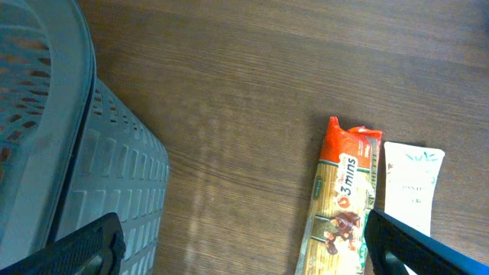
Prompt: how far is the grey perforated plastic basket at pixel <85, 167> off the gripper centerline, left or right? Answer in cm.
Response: left: 9.6cm

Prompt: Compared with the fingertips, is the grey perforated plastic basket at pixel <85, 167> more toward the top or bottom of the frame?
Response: top

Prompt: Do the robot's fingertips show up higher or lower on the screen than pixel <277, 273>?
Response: higher

